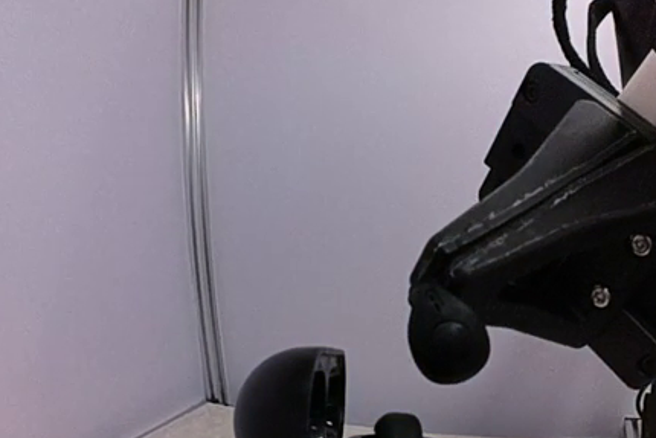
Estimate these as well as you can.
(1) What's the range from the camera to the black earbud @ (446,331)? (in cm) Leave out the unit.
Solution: 10.6
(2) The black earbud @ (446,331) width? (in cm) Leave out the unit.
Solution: 1.6
